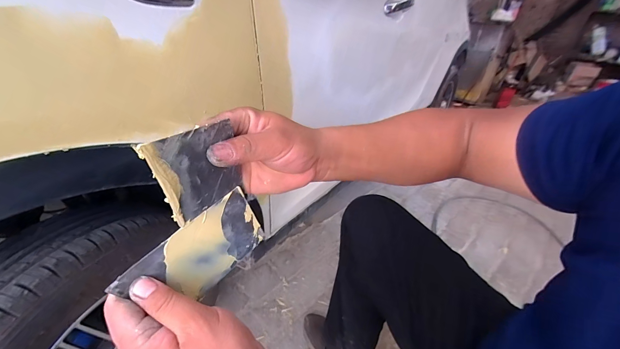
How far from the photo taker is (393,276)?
0.58 meters

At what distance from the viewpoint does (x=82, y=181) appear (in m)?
0.35

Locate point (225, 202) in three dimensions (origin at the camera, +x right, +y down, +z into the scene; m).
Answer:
(-0.087, 0.028, 0.289)

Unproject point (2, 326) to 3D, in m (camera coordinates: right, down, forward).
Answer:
(-0.376, 0.186, 0.346)

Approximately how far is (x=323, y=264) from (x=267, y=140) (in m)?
0.92

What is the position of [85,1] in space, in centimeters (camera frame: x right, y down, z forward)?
(-38.1, -29.4, 48.0)

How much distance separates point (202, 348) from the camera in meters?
0.21

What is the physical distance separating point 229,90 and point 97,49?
7.97 inches

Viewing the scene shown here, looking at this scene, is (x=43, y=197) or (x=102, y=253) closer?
(x=43, y=197)

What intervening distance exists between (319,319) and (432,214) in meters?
0.83

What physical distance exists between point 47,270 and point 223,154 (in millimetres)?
357

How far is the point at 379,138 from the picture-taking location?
0.35 metres

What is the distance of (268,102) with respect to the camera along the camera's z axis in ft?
1.89

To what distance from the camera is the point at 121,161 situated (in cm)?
38.0

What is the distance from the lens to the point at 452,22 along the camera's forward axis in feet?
4.86

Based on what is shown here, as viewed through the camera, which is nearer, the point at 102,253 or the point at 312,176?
the point at 312,176

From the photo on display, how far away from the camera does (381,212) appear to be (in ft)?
1.98

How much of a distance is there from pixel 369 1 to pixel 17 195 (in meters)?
0.84

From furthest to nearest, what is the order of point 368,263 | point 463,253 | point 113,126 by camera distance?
point 463,253 > point 368,263 > point 113,126

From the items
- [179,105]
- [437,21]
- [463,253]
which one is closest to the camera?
[179,105]

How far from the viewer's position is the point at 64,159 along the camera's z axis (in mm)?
330

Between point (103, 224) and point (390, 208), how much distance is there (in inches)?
20.79

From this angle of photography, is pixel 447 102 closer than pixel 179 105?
No
